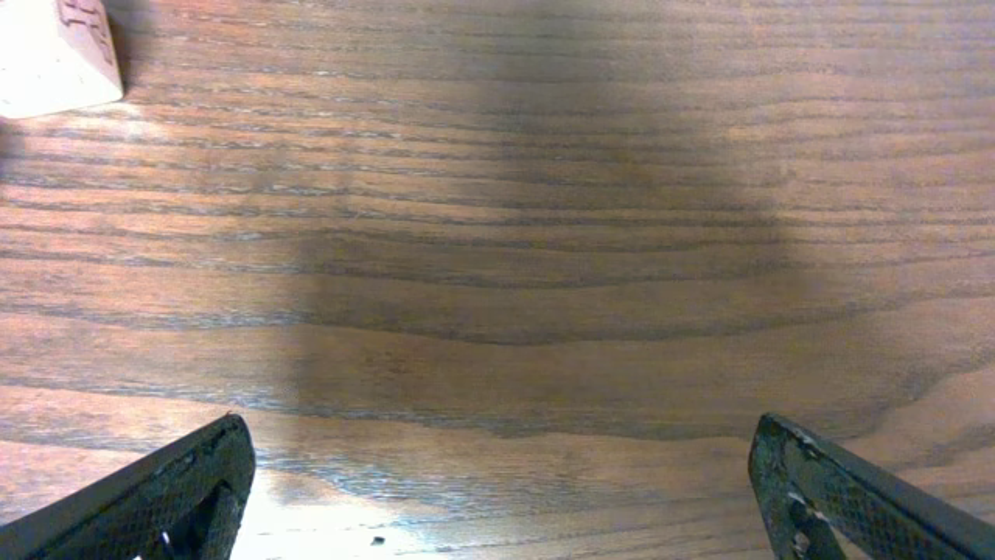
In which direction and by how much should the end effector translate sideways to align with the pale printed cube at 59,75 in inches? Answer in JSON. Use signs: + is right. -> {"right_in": -4.4}
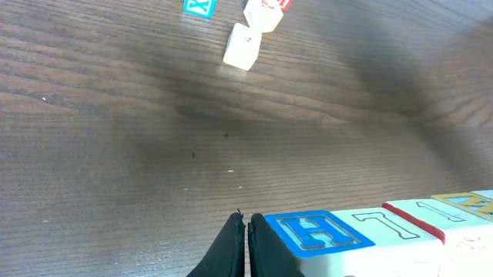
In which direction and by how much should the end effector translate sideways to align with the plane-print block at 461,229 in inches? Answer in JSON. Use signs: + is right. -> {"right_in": 3.4}
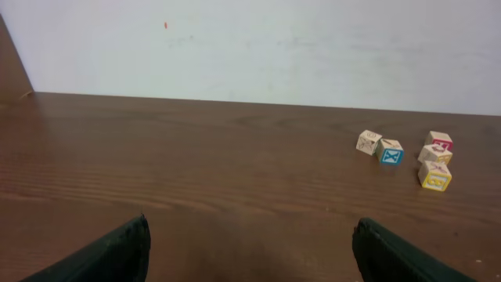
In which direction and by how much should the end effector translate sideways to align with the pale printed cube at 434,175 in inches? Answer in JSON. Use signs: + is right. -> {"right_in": 10.1}
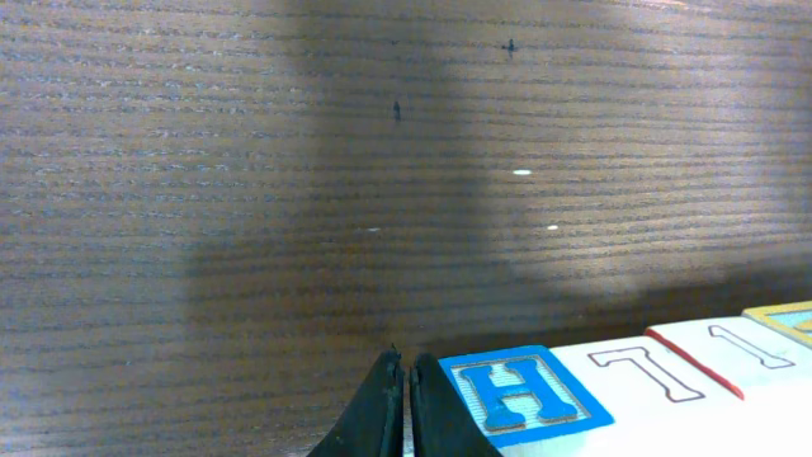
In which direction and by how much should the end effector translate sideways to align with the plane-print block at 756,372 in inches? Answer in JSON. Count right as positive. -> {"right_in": 3.3}
